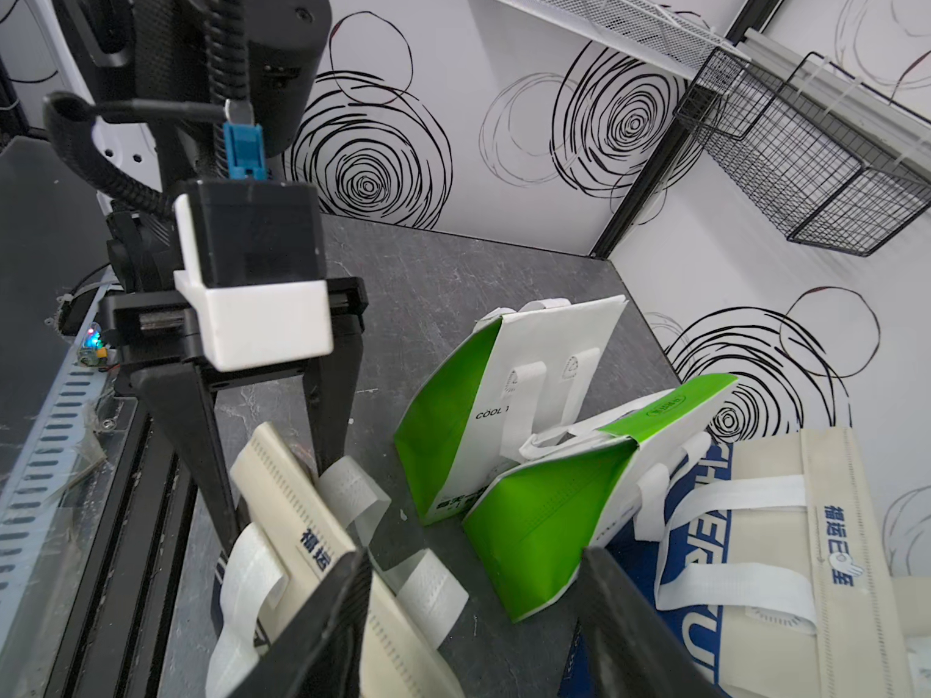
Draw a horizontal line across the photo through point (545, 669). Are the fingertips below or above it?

above

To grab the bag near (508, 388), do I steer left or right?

right

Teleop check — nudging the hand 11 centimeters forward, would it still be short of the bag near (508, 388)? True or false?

true

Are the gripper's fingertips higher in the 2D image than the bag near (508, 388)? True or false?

false

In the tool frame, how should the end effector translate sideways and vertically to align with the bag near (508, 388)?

right 2.2 centimeters / down 7.7 centimeters

